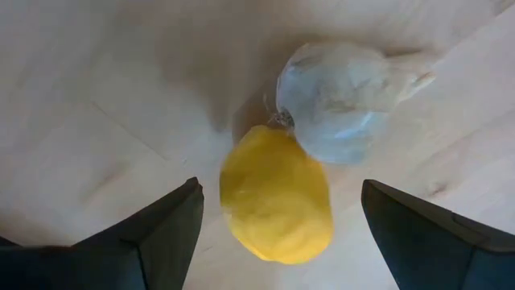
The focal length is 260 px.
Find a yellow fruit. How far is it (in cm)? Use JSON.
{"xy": [274, 188], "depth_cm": 9.9}
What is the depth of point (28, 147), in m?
0.134
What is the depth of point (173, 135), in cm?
13.0
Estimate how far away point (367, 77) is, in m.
0.084
